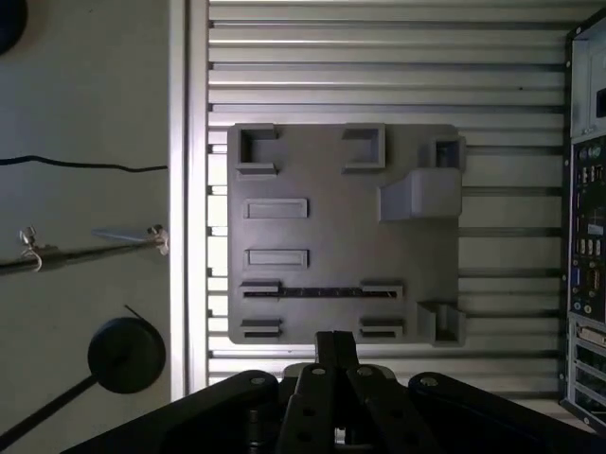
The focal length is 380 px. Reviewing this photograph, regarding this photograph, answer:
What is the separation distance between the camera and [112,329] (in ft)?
3.74

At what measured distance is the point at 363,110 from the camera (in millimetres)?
355

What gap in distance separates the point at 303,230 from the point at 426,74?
0.19 meters

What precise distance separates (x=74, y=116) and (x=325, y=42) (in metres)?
1.10

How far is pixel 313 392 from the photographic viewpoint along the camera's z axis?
103mm

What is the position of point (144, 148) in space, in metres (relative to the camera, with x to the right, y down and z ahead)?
(-0.494, -0.255, 1.155)

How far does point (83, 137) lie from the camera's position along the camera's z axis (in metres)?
1.16

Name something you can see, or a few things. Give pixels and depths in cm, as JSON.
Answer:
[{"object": "grey tray", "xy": [331, 233], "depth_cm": 34.9}]

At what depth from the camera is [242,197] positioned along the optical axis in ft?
1.14

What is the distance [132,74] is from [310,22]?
100.3cm

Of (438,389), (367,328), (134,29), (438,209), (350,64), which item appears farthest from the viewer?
(134,29)

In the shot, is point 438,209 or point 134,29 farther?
point 134,29

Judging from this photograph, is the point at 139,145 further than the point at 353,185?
Yes

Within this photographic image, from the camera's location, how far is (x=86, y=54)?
1149 millimetres

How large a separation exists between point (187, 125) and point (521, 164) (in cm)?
32.3

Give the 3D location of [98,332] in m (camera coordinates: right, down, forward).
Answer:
(-0.635, 0.314, 1.146)

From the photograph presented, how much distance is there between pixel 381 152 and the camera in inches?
12.30

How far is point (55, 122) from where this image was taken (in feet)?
3.79
